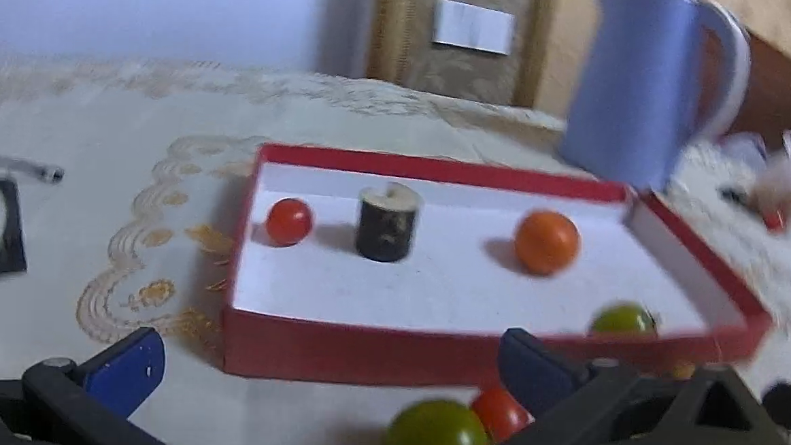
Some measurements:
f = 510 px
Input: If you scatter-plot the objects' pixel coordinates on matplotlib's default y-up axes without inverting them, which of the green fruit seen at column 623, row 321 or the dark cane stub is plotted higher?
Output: the green fruit
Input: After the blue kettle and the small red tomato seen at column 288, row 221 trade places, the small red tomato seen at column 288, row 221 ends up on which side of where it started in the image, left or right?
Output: right
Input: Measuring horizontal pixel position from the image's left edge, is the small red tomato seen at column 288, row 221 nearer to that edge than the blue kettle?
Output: yes
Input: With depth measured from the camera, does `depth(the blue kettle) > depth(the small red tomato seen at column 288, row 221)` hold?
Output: yes
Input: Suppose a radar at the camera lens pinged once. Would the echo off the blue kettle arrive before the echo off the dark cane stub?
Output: no
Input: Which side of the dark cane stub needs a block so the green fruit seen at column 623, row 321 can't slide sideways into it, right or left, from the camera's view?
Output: right
